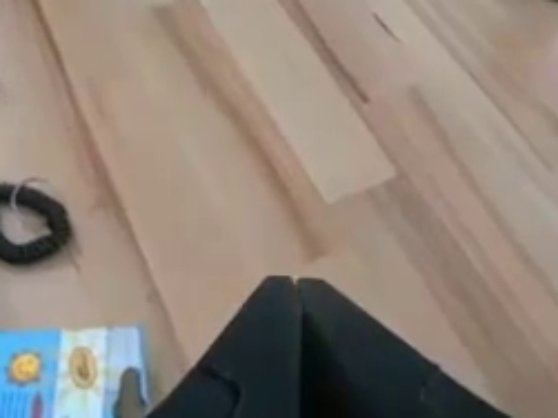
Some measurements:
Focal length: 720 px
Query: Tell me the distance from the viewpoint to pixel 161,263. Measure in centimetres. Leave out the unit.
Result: 34.2
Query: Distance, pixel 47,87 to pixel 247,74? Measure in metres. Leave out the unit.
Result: 0.115
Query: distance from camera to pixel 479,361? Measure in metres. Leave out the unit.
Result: 0.317
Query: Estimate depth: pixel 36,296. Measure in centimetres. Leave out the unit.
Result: 33.2
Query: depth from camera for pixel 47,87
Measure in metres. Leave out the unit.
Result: 0.404
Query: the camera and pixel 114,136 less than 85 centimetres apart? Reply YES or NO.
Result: YES
